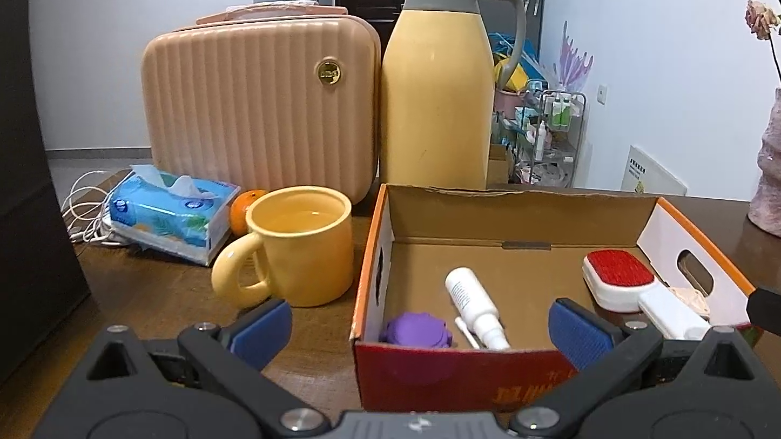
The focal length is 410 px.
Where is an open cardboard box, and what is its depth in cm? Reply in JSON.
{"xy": [459, 369], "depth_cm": 22.0}
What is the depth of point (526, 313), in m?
0.347
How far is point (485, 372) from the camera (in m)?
0.222
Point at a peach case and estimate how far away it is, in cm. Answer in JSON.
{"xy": [260, 113], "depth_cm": 42.9}
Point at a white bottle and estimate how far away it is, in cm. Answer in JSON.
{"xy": [471, 298], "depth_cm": 32.2}
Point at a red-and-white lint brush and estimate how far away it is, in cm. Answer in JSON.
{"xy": [630, 282], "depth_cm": 28.6}
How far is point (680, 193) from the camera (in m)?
1.106
